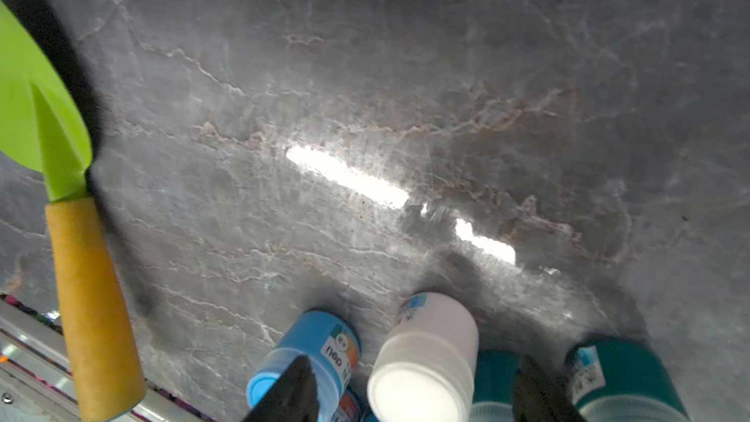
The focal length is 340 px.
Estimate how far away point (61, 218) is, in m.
0.16
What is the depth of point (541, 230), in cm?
11.2
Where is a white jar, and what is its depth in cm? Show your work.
Pixel: (423, 376)
Endpoints: (377, 358), (473, 379)
Size in pixels = √((473 − 377)² + (379 − 358)²) = 98 px
Actual size ≈ 3.1 cm
Depth = focal length × actual size / size in pixels = 340 × 3.1 / 98 = 10.8 cm
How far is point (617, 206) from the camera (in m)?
0.10
